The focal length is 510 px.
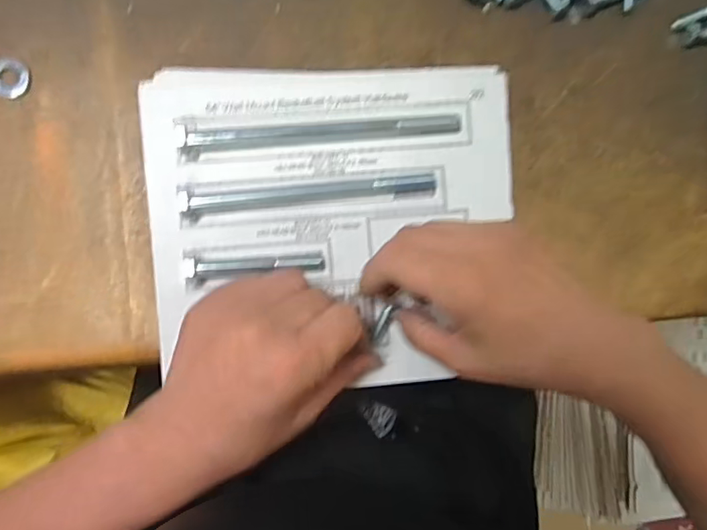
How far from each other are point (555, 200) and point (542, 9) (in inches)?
5.09

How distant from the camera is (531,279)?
0.250m

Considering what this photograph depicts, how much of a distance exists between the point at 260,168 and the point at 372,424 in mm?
208

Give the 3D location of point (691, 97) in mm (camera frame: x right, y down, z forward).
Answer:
(242, -117, 385)

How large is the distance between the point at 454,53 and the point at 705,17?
175 millimetres

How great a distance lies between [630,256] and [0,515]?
1.351 ft

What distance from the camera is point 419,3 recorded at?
36.8 centimetres

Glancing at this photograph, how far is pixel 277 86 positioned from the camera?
0.333 m

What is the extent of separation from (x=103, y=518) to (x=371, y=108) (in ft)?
0.890

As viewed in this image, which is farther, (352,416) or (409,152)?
(352,416)

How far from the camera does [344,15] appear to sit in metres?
0.362

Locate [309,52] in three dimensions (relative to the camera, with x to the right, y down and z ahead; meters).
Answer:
(-0.029, -0.138, 0.358)

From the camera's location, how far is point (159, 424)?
0.243m

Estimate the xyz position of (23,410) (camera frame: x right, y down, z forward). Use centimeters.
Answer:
(-51.5, 23.1, 78.1)

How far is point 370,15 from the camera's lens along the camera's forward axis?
36.5 cm

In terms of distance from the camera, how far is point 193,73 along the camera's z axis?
33.1 cm

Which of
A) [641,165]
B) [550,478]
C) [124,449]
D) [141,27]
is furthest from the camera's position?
[550,478]

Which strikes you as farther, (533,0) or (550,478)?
(550,478)

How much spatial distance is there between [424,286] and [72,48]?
27.7 centimetres

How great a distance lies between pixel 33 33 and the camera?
344 millimetres

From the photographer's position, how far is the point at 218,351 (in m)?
0.238

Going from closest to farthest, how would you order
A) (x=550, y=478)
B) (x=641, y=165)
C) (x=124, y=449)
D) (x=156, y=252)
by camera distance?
1. (x=124, y=449)
2. (x=156, y=252)
3. (x=641, y=165)
4. (x=550, y=478)

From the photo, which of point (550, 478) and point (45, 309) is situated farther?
point (550, 478)
